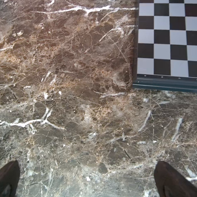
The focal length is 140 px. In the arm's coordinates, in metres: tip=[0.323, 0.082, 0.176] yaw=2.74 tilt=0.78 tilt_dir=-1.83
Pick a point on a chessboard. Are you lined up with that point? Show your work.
Chessboard: pixel (173, 25)
Going straight down, the gripper lands at: (97, 147)
Error right in the image ≈ 0.147 m
Error up in the image ≈ 0.201 m
Image right, in the arm's axes = (cos(yaw), sin(yaw)) = (cos(2.74), sin(2.74)) = (-0.920, 0.391)
Image up, in the arm's axes = (-sin(yaw), cos(yaw)) = (-0.391, -0.920)
Move = error right · image right + error up · image up = 0.147 · (-0.920, 0.391) + 0.201 · (-0.391, -0.920) = (-0.214, -0.127) m
Goal = tip + move = (0.323, 0.082) + (-0.214, -0.127) = (0.109, -0.045) m
Distance to move = √((-0.214)² + (-0.127)²) = 0.249 m
Lined up (within 0.02 m)? 0.249 ≥ 0.02, so no
